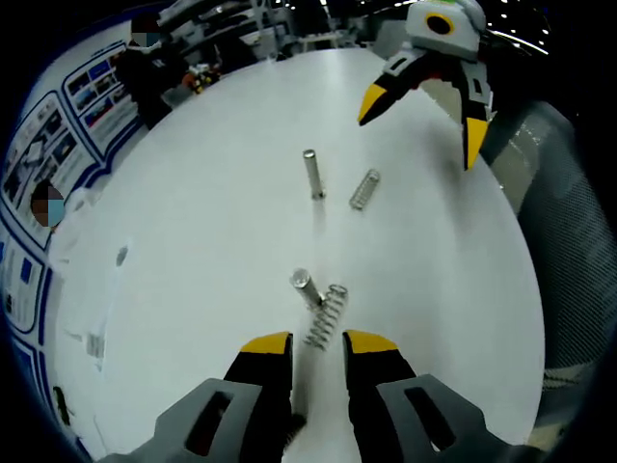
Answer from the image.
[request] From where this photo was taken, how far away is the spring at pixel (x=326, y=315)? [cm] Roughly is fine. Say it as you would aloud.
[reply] fifteen centimetres
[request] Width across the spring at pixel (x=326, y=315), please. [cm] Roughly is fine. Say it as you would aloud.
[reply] two centimetres
